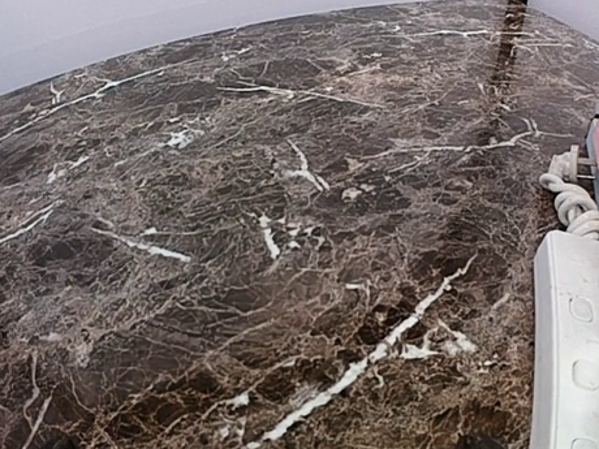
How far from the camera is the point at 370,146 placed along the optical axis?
1.189 ft

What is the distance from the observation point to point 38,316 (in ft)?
0.798

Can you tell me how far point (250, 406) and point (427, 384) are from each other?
0.092 m

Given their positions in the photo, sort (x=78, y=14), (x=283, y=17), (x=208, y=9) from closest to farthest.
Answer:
(x=78, y=14), (x=208, y=9), (x=283, y=17)

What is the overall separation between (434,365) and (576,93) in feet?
1.370

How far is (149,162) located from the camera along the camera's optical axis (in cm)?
35.3

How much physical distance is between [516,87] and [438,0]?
0.332 metres

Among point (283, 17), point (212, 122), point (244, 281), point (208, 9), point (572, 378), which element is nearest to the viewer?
point (572, 378)

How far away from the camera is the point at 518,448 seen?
18.8 cm

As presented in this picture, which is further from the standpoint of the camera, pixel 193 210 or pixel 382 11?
pixel 382 11

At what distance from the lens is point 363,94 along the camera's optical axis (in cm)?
42.7

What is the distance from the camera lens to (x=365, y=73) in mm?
460

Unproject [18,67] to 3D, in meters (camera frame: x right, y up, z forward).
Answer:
(-0.369, 0.213, 0.486)

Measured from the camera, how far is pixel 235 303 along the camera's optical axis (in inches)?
10.00

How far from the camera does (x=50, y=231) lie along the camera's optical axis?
297 mm

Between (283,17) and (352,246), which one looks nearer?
(352,246)

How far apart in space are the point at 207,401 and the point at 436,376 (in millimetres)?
120

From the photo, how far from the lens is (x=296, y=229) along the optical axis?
11.65 inches

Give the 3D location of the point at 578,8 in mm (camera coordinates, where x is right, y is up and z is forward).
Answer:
(546, 412, 679)

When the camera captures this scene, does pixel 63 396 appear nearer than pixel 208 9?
Yes

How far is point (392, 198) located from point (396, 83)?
0.599 ft

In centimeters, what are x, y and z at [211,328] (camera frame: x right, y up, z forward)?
(-4.9, -5.8, 24.2)

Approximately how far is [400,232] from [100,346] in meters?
0.201
